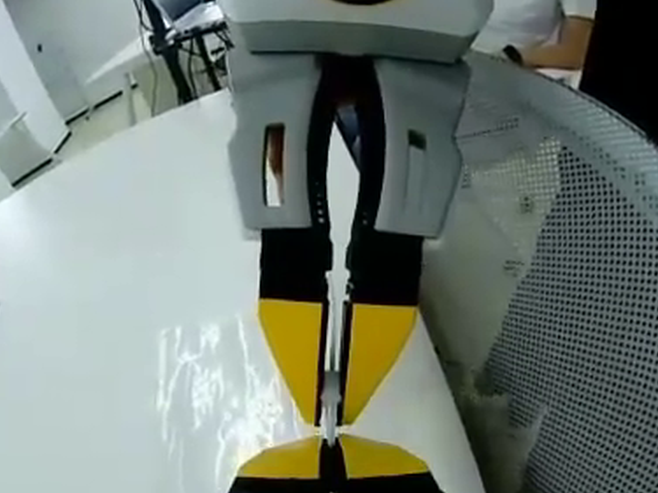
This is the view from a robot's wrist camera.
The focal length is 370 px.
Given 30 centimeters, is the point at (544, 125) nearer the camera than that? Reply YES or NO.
YES
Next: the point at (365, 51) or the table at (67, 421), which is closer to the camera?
The point at (365, 51)
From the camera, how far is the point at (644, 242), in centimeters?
14 centimeters
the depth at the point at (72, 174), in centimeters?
66 centimeters
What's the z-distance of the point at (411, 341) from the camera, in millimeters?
257 millimeters
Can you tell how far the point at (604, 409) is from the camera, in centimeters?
15 centimeters
